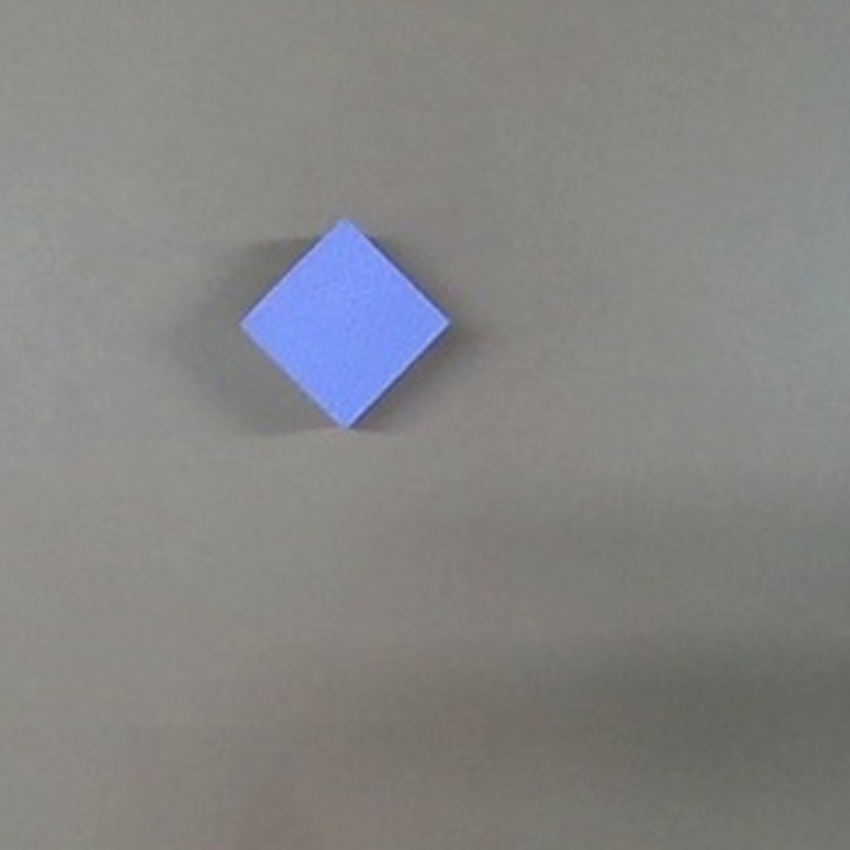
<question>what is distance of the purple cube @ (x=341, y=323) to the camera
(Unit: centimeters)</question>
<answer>54.3</answer>
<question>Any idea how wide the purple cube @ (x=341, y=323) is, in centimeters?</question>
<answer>6.0</answer>
